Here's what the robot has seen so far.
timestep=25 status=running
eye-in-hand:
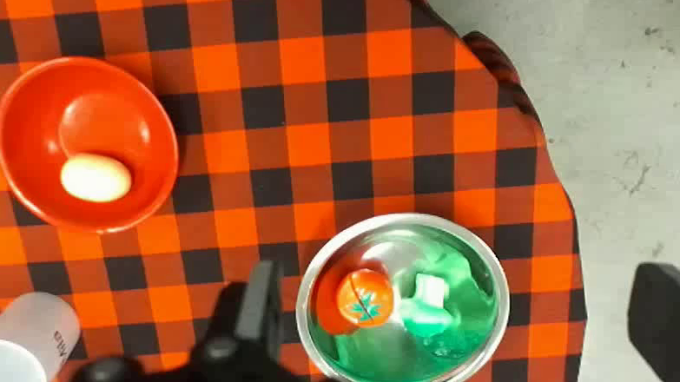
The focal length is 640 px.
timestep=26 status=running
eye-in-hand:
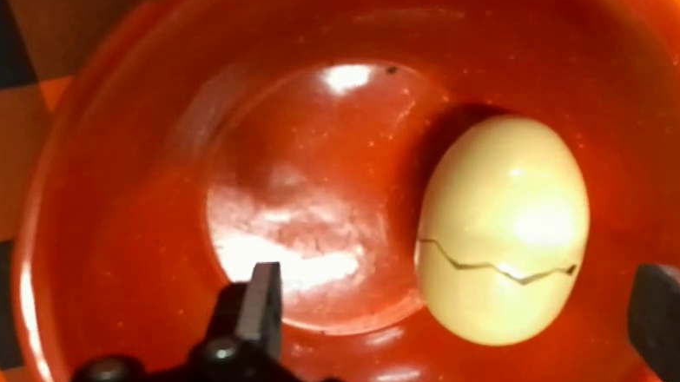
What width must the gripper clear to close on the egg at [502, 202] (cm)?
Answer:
4.4 cm.
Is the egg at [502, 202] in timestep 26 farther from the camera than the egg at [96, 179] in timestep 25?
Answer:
No.
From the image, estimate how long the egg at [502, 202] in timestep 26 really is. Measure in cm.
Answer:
6.2 cm.
